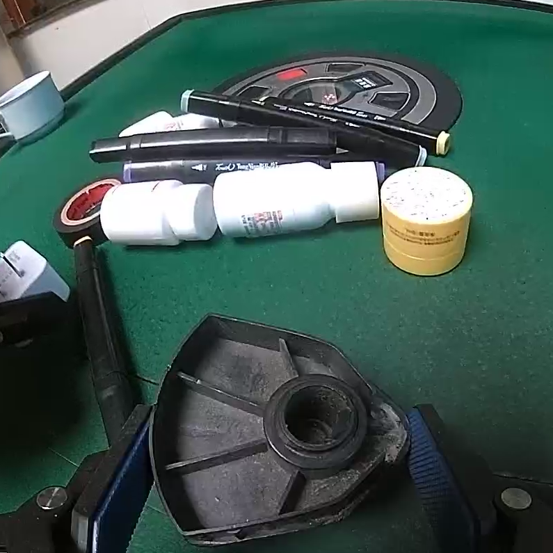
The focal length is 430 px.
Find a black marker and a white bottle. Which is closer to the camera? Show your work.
Black marker: at (359, 139), depth: about 22.5 cm
White bottle: at (301, 195), depth: about 18.9 cm
Depths: 18.9 < 22.5
Closer to the camera: white bottle
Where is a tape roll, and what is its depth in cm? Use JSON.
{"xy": [424, 202], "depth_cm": 16.2}
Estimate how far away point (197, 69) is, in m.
0.427
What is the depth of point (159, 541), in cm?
12.8
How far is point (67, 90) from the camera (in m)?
0.507
